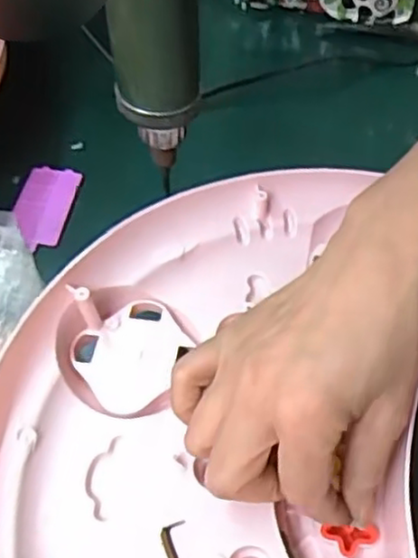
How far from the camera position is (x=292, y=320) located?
0.292 metres

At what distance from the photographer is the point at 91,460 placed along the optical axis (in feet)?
1.095

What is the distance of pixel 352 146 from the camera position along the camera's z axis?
0.500m

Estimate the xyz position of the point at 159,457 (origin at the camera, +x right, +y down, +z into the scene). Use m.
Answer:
(-0.024, 0.087, 0.333)

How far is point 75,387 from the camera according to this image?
360 millimetres

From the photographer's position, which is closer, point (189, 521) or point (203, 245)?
point (189, 521)

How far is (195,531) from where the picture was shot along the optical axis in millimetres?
307

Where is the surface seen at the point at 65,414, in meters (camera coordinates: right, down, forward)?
(-0.069, 0.067, 0.342)

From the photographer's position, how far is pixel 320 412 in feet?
0.860

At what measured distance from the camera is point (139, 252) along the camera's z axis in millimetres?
381

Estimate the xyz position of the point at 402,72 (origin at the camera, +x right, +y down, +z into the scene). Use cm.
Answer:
(15.0, -15.8, 53.5)

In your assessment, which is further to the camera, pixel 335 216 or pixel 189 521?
pixel 335 216

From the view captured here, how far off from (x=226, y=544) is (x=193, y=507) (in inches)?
0.91

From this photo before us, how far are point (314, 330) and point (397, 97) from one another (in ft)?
1.018

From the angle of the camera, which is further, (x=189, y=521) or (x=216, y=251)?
(x=216, y=251)

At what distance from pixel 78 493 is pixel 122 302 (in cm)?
10.4

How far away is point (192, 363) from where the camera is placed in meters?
0.319

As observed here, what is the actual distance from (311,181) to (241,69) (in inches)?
10.38

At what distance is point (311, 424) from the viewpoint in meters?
0.262

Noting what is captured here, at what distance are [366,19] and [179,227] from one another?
29.4cm
